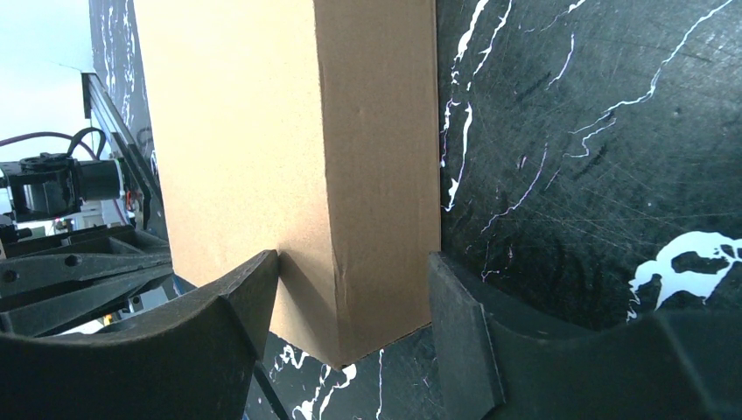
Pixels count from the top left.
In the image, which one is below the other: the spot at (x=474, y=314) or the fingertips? The spot at (x=474, y=314)
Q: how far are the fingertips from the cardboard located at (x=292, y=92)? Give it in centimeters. About 6.5cm
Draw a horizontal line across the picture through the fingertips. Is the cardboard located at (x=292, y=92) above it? Yes
